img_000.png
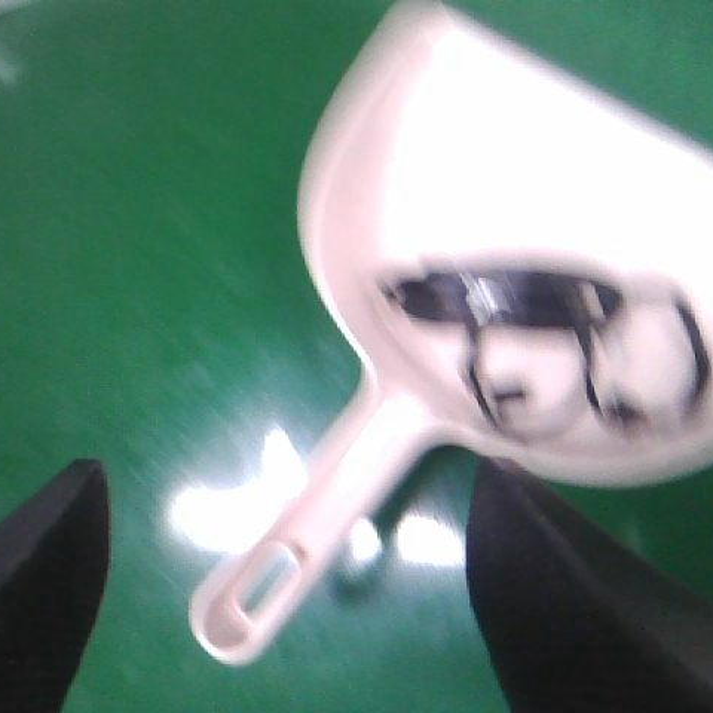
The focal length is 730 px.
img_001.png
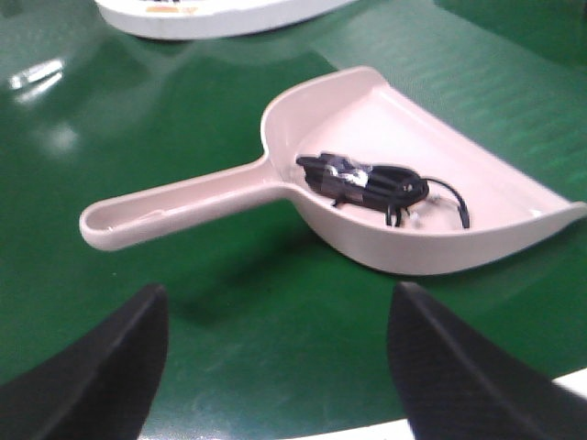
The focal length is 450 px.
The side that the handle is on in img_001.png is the left.
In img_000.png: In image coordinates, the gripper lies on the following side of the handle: right.
